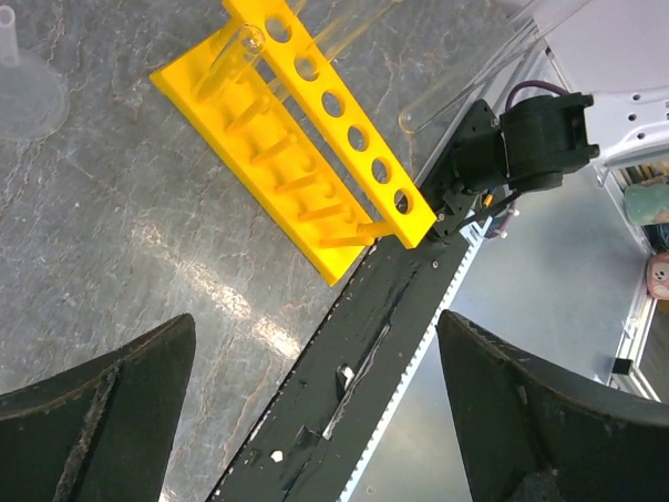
The approach-axis offset between the TCP and the translucent round funnel at [12, 94] is 19.4 centimetres.
The horizontal offset in the image from the tool tip to the translucent round funnel at [12, 94] is 20.6 centimetres to the left.
